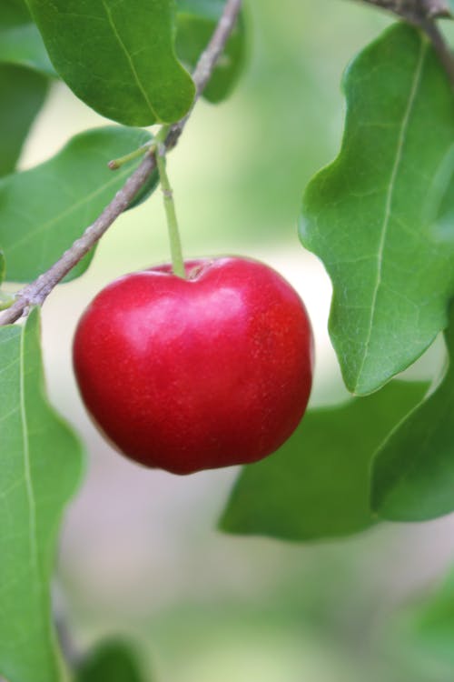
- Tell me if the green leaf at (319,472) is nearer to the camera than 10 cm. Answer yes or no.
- no
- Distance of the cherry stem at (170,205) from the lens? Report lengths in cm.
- 15.1 cm
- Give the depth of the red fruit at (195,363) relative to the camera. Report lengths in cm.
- 14.3 cm
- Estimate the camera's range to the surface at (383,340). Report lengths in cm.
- 14.7 cm
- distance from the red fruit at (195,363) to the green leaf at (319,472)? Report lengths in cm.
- 4.4 cm
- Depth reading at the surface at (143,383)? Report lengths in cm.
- 14.4 cm
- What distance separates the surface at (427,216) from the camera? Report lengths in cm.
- 15.8 cm
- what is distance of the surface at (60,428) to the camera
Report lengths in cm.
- 13.6 cm
